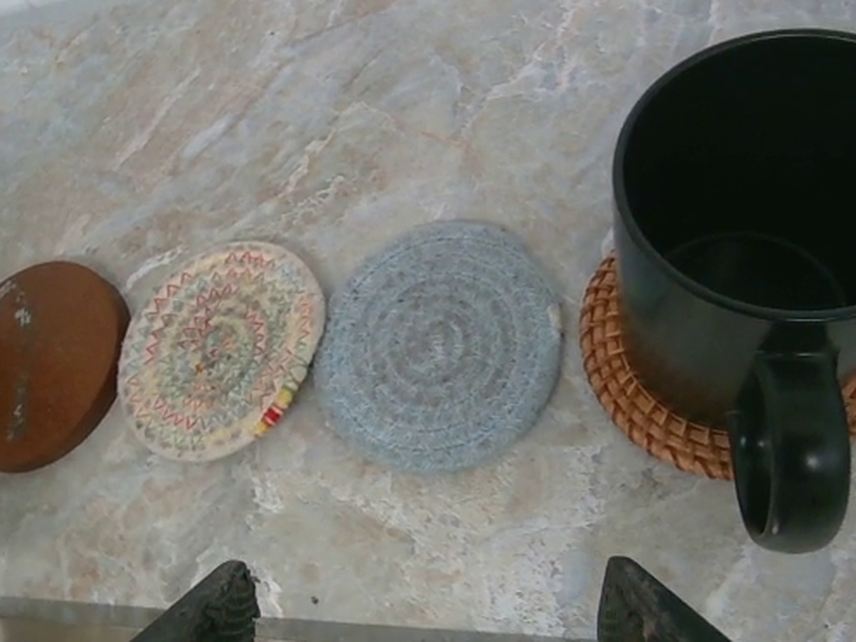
Question: Which is true of the black cup compared with the brown coaster at (31,366): it is farther from the camera, or it is closer to the camera?
Answer: closer

Question: in the image, relative to the brown coaster at (31,366), is the black cup left or right?
Answer: right

Question: compared to the patterned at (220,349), is the black cup farther from or closer to the camera?
Answer: closer

Question: Against the black cup, is the patterned down or up in the picture?
Answer: down

Question: To get the brown coaster at (31,366) to the black cup, which way does it have to go in the frame: down or up?
Answer: up

Question: Is rightward gripper motion going to take it toward the patterned?
Answer: no

